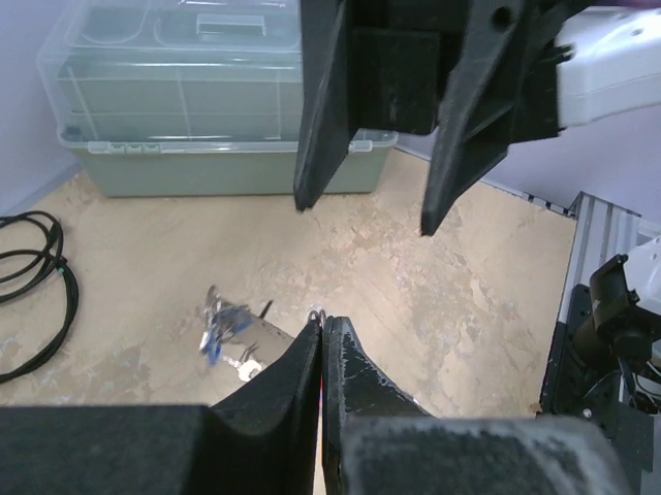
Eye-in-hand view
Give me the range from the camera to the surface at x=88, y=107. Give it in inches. Approx. 20.7 inches
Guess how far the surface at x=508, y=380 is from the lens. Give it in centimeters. Approx. 51.2 centimeters
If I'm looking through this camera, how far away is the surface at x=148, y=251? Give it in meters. Approx. 0.596 meters
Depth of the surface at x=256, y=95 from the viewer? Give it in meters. Approx. 0.531 meters
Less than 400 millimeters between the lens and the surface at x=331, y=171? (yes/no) Yes
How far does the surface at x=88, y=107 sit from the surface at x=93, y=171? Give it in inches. Approx. 3.7 inches
